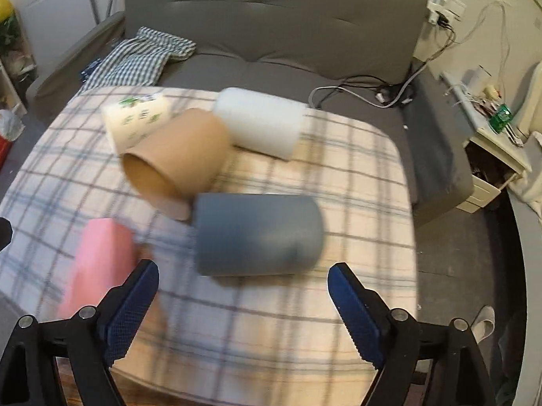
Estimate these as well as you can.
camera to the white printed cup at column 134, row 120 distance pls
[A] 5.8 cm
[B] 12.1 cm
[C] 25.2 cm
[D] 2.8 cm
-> [C]
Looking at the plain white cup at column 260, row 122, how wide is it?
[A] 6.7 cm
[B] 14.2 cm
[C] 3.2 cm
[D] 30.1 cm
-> [A]
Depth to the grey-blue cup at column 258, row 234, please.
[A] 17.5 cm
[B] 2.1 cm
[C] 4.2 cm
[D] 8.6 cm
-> [A]
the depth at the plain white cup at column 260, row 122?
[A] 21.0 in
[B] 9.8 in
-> [B]
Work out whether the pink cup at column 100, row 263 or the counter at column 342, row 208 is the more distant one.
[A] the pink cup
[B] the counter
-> [B]
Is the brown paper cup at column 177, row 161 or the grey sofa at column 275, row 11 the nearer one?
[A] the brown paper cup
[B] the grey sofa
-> [A]
